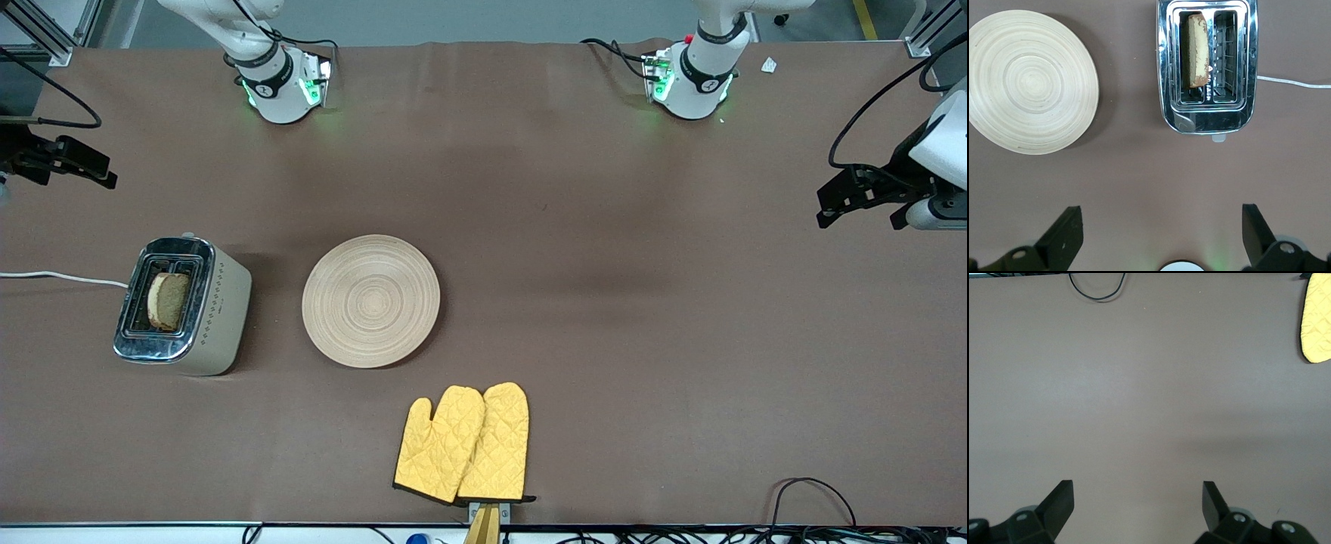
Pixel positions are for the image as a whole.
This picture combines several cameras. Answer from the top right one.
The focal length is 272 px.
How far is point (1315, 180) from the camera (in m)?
0.663
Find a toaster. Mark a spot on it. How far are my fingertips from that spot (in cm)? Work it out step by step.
Where the fingertips would meet: pixel (1162, 209), depth ≈ 16.4 cm
Toaster: pixel (1207, 121), depth ≈ 43.8 cm
Ahead = object depth - fingertip depth = 43.8 - 16.4 = 27.4 cm
Right of the fingertips ≈ 5.4 cm
Down from the fingertips ≈ -4.4 cm
Total distance = √(ahead² + right² + down²) = √(27.4² + 5.4² + (-4.4)²) = 28.3 cm
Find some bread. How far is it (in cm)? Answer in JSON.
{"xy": [1198, 50], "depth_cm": 37.2}
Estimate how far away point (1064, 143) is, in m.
0.595
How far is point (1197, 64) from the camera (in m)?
0.376
